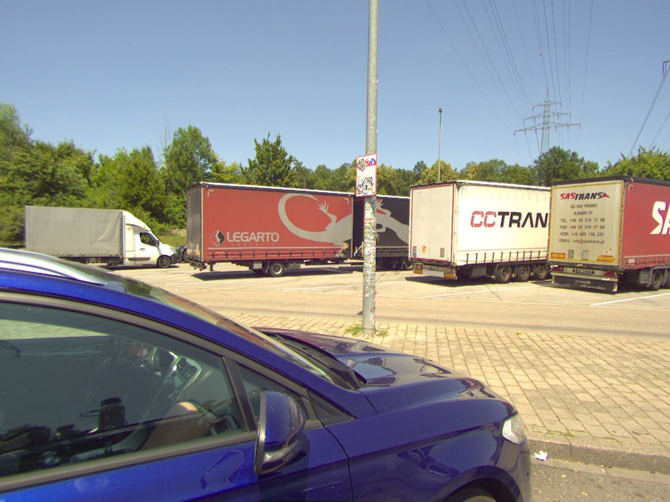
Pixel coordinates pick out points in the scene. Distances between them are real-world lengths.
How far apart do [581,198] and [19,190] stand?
4239 centimetres

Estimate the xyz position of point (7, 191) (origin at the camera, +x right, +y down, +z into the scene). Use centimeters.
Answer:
(-2875, -503, 3486)

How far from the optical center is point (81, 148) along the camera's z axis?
45.2m

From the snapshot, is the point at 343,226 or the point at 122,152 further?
the point at 122,152

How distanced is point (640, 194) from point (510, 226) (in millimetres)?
4467

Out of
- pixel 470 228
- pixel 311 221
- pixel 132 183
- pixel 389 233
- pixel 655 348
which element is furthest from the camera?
pixel 132 183

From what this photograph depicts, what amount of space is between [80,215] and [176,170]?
20.0 m

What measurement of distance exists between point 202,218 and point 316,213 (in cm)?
555

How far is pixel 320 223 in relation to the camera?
66.4ft

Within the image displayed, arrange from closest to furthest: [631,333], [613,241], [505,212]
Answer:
1. [631,333]
2. [613,241]
3. [505,212]

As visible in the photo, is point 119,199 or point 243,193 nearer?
point 243,193

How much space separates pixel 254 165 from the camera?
43.7 meters

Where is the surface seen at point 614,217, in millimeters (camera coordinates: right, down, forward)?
(9434, -1080, 14467)

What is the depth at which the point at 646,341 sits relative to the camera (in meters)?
6.33

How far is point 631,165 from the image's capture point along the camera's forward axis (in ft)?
125

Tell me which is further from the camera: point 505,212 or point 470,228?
point 505,212

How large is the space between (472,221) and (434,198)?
1.74 m

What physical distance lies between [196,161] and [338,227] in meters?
25.3

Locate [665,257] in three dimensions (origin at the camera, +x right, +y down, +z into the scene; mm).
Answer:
(12954, 229, 16865)

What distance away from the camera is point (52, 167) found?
1405 inches

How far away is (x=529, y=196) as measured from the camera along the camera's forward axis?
18552 mm

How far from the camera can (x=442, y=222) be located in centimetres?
1641

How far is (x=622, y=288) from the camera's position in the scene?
1570 cm
